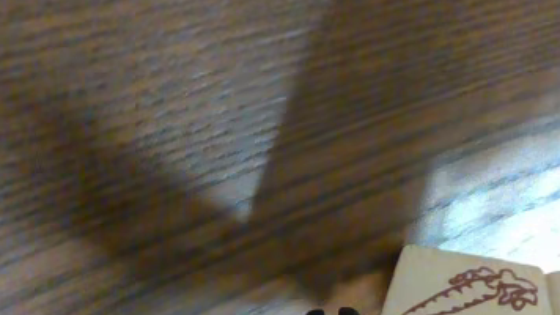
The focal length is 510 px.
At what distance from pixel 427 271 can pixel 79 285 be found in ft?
0.212

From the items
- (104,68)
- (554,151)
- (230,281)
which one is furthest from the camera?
(554,151)

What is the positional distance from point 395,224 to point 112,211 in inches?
2.31

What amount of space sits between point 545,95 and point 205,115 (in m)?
0.085

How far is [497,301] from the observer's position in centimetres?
9.3

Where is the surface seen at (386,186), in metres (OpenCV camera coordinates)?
(0.023, 0.006, 0.107)

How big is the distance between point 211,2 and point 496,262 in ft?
0.257

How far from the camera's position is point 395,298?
3.70 inches

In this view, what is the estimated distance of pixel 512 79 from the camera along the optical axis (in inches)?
4.45

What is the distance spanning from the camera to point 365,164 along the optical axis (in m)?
0.103

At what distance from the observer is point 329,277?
10.8 centimetres

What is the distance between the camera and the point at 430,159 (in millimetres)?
110

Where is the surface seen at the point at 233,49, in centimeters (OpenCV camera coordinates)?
(-0.7, -1.7, 8.4)

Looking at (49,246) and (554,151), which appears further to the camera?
(554,151)

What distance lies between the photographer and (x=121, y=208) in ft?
0.279

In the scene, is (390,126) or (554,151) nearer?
(390,126)

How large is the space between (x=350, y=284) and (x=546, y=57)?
71mm

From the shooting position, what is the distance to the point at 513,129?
0.388 feet

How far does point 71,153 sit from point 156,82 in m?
0.016

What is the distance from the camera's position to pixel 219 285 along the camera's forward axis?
9.7 centimetres

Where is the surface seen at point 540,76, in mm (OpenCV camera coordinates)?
(63, -20, 117)

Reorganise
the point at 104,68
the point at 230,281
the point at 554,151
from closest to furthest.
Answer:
the point at 104,68
the point at 230,281
the point at 554,151

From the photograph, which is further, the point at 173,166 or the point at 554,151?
the point at 554,151
